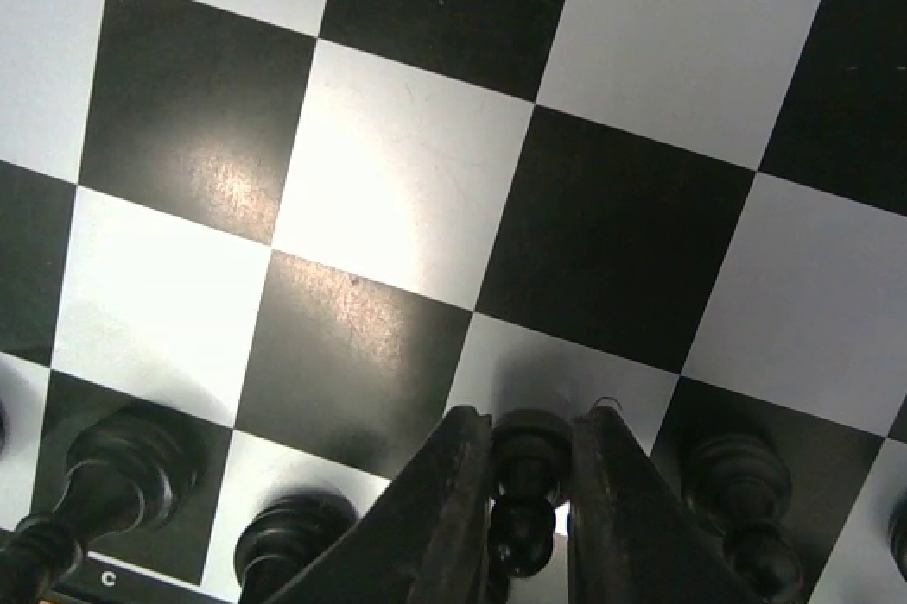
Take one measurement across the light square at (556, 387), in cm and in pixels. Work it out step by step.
True size: about 3.1 cm
Endpoints: (459, 359), (661, 417)
Apparent size = sqrt((661 - 459)^2 + (417 - 359)^2) = 210 px
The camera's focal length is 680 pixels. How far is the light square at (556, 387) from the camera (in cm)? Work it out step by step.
Depth = focal length * true size / apparent size = 680 * 3.1 / 210 = 10.0 cm
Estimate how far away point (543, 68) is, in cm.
9.2
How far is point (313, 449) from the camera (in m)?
0.11
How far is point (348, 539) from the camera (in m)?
0.06
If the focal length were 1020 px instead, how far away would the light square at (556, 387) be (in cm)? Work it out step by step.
Depth = focal length * true size / apparent size = 1020 * 3.1 / 210 = 15.1 cm
